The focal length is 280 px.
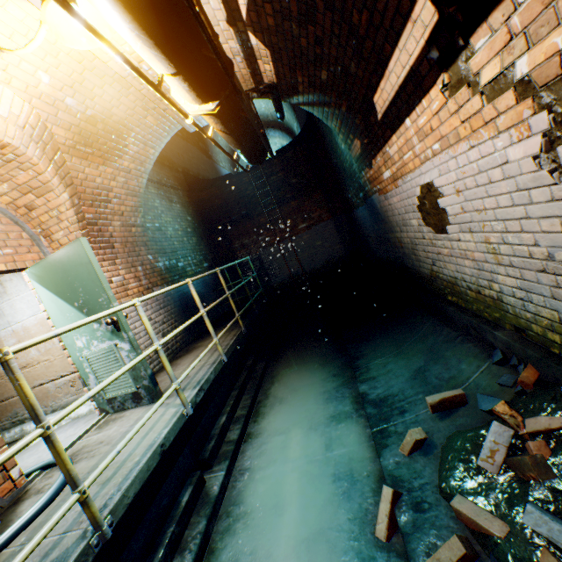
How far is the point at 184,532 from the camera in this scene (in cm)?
252

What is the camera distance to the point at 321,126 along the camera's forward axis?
7.71 metres

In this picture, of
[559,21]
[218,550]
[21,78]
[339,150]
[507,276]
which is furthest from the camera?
[339,150]

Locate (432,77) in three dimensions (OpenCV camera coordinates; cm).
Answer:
(111, -149, 205)

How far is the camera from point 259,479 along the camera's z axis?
2.96 meters

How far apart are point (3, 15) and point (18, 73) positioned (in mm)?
482

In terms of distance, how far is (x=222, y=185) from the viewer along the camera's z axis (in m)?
9.75

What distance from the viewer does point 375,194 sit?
496 cm

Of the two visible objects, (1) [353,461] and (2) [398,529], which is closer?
(2) [398,529]

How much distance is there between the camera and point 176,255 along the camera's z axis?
22.8 ft

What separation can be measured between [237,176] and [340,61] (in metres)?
7.03

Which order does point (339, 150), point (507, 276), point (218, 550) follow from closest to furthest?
point (507, 276) → point (218, 550) → point (339, 150)

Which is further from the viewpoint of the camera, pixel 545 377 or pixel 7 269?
pixel 7 269

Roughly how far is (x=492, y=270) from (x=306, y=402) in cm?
280

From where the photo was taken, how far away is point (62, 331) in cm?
199

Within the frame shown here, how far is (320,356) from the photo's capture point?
5195 millimetres

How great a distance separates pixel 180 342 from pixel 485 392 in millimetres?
5083

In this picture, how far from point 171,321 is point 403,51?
5.44 meters

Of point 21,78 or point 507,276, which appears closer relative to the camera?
point 507,276

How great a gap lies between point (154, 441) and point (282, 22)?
4327 mm

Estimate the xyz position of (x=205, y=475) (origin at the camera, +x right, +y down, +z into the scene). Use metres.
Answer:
(-0.85, 2.18, 3.14)

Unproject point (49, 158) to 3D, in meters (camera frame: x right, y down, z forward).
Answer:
(-2.75, -1.46, 3.35)

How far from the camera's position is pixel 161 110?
441 cm
